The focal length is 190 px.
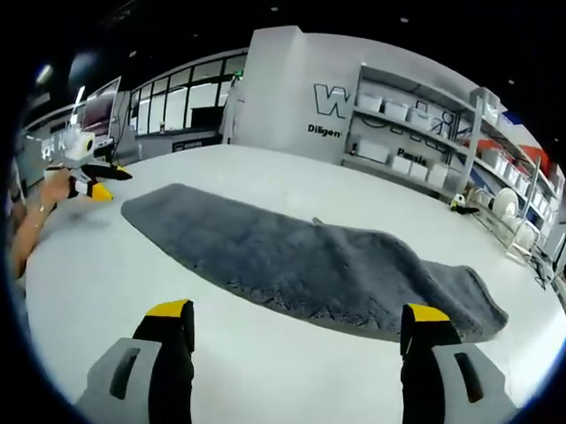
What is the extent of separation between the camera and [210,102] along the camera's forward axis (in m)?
3.105

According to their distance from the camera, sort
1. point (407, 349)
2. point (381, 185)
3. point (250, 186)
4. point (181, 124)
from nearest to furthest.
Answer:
point (407, 349)
point (250, 186)
point (381, 185)
point (181, 124)

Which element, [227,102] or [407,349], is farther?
[227,102]

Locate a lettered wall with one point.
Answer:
(345,110)

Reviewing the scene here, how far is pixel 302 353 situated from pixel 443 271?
0.912ft

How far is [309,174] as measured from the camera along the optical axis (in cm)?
66.3

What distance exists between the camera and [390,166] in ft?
6.474

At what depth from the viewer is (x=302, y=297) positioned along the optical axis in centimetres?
18.0

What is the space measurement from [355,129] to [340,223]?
2.349 m

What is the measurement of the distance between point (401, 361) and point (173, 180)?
58.9 cm

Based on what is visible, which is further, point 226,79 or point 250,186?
point 226,79

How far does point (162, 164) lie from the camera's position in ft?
1.849

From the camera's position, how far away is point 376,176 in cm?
232.9

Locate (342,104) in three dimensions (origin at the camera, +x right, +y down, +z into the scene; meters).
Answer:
(0.668, -1.573, 2.124)

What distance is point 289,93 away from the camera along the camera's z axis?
7.243 feet

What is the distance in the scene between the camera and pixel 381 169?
1.875m

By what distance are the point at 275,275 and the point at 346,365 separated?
12.2cm

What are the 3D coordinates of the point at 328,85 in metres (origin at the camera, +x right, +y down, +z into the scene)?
(0.484, -1.867, 2.053)
